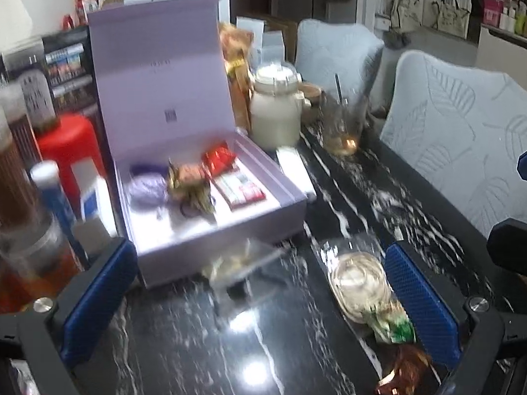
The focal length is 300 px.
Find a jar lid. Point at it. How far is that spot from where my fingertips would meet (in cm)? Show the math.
Where the fingertips would meet: at (257, 231), depth ≈ 13.1 cm
Jar lid: at (274, 79), depth ≈ 49.9 cm
Forward = object depth - fingertip depth = 49.9 - 13.1 = 36.8 cm
Right of the fingertips ≈ 2.8 cm
Down from the fingertips ≈ -16.1 cm
Total distance = √(forward² + right² + down²) = √(36.8² + 2.8² + (-16.1)²) = 40.3 cm
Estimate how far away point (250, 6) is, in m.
3.71
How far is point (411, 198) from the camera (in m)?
0.45
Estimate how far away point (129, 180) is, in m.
0.46
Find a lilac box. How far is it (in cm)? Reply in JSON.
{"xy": [160, 77], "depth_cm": 46.5}
